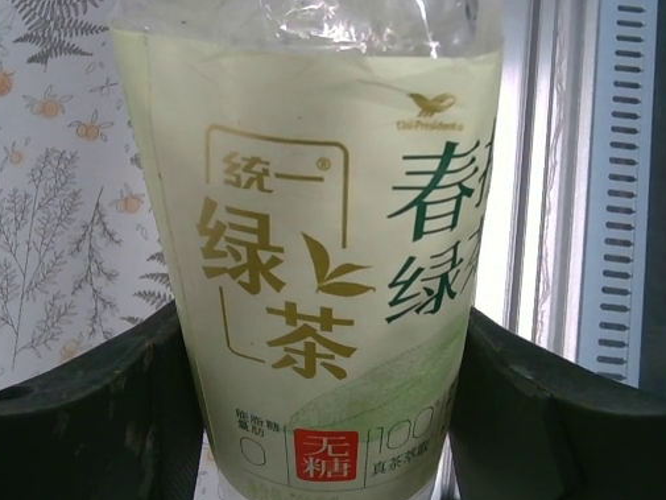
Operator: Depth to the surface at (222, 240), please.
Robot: 76 mm
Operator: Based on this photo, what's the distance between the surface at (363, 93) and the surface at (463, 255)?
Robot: 33 mm
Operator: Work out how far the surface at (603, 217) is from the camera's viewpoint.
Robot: 351 mm
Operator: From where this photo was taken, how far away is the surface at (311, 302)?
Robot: 79 mm
